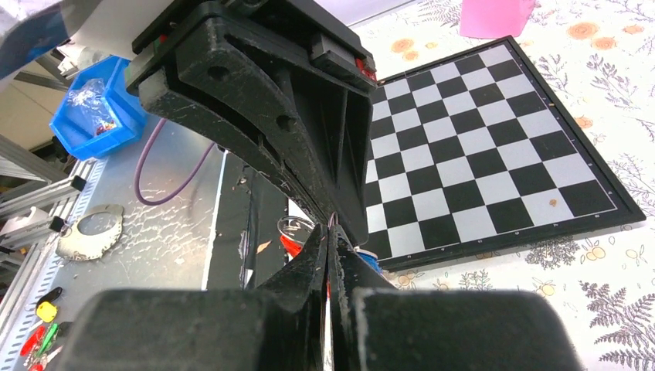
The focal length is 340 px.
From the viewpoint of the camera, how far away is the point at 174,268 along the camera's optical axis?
19.55 inches

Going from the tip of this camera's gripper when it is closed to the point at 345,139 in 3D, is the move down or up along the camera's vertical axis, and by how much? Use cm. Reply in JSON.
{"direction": "up", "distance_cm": 4.5}

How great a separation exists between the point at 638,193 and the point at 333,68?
0.358 metres

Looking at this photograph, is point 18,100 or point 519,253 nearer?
point 519,253

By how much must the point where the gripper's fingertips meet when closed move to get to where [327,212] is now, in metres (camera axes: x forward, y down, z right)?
(0.014, -0.007, -0.001)

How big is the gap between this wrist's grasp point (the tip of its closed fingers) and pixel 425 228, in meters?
0.243

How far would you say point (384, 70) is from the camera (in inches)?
22.67

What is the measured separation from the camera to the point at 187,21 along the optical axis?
109 mm

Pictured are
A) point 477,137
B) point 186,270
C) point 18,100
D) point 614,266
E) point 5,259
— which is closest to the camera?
point 614,266

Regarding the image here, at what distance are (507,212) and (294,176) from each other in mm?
275

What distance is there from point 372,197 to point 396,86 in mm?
201

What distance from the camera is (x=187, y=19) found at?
0.358 ft

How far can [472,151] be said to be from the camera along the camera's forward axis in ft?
1.309

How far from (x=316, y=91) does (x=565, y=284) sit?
302mm

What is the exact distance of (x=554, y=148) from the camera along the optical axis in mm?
363

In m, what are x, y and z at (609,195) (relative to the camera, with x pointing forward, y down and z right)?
(0.317, 0.006, 0.268)

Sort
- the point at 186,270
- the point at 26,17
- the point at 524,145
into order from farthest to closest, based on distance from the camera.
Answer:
the point at 186,270
the point at 524,145
the point at 26,17

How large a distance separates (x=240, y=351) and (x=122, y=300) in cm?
1.4

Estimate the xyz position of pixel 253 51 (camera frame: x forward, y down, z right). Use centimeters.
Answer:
(11.7, -4.8, -2.7)

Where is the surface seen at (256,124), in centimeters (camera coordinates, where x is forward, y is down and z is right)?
(13.6, -2.6, -3.0)

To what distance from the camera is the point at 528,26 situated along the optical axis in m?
0.509

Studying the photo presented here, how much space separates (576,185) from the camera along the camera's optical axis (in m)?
0.333

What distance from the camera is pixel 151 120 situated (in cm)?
78.4

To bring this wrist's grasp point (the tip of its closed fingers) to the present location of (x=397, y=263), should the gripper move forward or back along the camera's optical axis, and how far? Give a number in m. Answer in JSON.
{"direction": "forward", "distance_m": 0.208}

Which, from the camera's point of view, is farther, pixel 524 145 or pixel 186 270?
pixel 186 270

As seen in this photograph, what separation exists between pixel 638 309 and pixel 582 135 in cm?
17.9

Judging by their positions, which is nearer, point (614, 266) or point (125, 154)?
point (614, 266)
